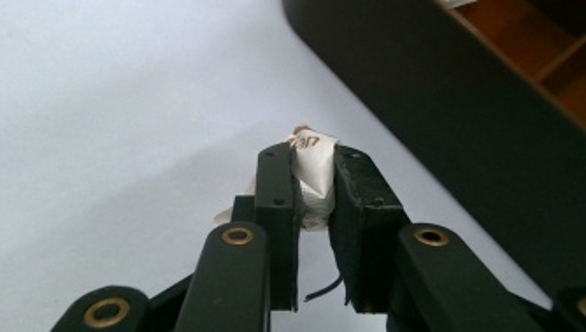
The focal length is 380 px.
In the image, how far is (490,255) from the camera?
0.15 metres

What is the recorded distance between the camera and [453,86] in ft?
0.42

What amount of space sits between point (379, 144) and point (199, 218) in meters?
0.08

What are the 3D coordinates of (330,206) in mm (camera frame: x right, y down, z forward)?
(10, 10, 98)

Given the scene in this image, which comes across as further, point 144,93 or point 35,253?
point 144,93

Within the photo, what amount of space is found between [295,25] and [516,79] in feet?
0.33

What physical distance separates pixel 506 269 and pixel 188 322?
14.0 cm

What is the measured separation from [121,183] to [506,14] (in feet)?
0.69

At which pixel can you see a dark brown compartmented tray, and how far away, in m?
(451, 113), 0.134 m

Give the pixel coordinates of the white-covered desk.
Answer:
[65,93]

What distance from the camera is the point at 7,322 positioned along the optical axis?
0.386ft

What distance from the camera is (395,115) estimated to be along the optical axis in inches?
6.20

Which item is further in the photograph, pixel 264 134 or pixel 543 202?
pixel 264 134

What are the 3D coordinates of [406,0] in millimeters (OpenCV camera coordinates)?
(37, -54, 123)

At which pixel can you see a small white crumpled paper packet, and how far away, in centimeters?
(313, 164), 10.1 centimeters

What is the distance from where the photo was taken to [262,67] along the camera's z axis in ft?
0.56

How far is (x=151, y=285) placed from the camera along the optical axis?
5.08 inches

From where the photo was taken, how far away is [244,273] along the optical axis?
0.06m

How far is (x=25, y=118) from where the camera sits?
0.14m
